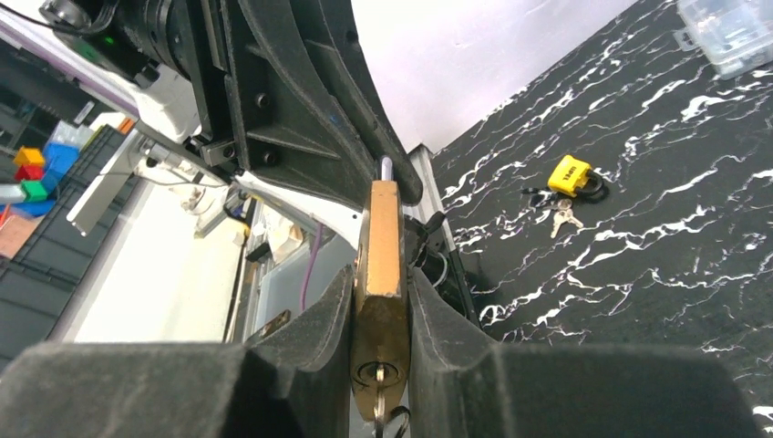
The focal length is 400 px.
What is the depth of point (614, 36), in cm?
62.2
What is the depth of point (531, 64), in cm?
70.4
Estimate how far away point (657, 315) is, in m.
0.390
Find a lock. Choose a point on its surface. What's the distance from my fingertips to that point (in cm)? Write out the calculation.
Where the fingertips would meet: pixel (366, 270), depth ≈ 14.9 cm
Lock: pixel (575, 182), depth ≈ 50.6 cm
Forward = object depth − fingertip depth = 50.6 − 14.9 = 35.7 cm
Right of the fingertips ≈ 25.0 cm
Down from the fingertips ≈ -7.0 cm
Straight-line distance = √(forward² + right² + down²) = √(35.7² + 25.0² + (-7.0)²) = 44.1 cm
